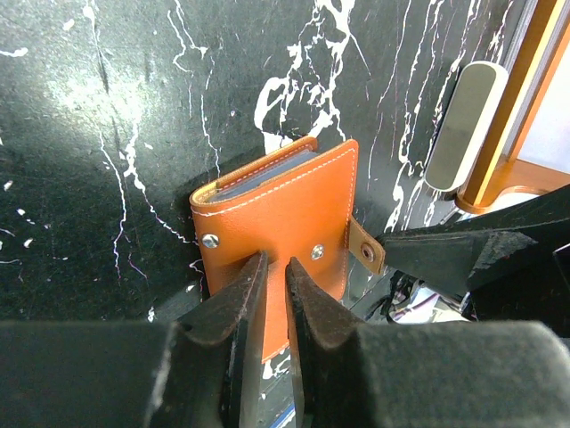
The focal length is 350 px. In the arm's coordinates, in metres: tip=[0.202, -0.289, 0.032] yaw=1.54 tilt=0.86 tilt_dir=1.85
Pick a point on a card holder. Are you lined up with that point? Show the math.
Card holder: pixel (294, 213)
Spot straight below the gripper: (271, 259)
Error right in the picture ≈ 0.012 m
Error up in the picture ≈ 0.018 m
Picture right, in the arm's axes = (cos(yaw), sin(yaw)) = (cos(1.54), sin(1.54)) = (0.031, 1.000)
Picture up, in the arm's axes = (-sin(yaw), cos(yaw)) = (-1.000, 0.031)
Move = error right × picture right + error up × picture up = 0.012 × (0.031, 1.000) + 0.018 × (-1.000, 0.031) = (-0.018, 0.013) m
Goal = tip + move = (0.202, -0.289) + (-0.018, 0.013) = (0.184, -0.276) m
Length of the move = √((-0.018)² + 0.013²) = 0.022 m
Lined up (within 0.02 m)? 0.022 ≥ 0.02, so no
